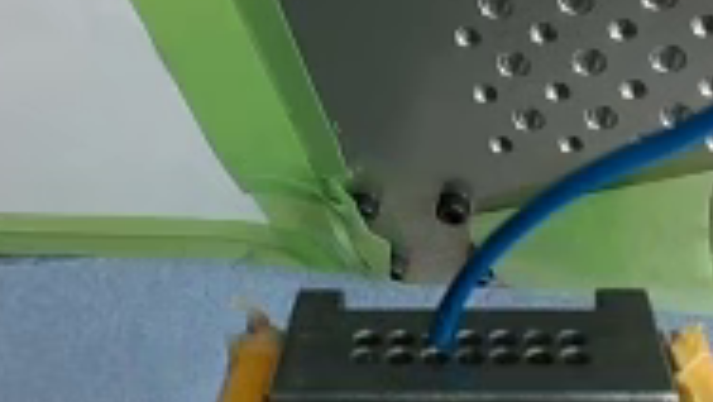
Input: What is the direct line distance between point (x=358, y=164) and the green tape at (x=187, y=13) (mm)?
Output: Point (x=358, y=164) and the green tape at (x=187, y=13) sit about 69 mm from each other.
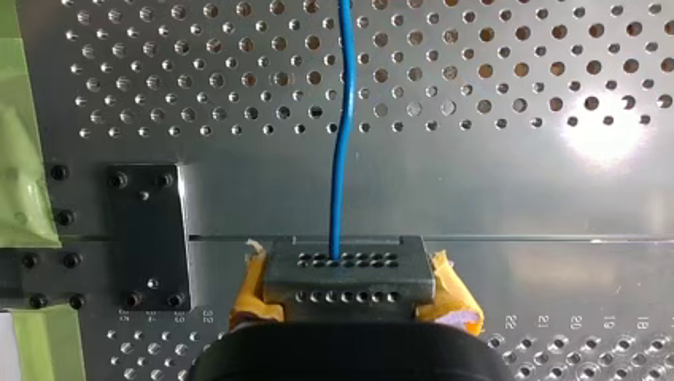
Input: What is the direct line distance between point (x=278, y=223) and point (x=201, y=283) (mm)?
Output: Point (x=278, y=223) and point (x=201, y=283) sit about 69 mm from each other.
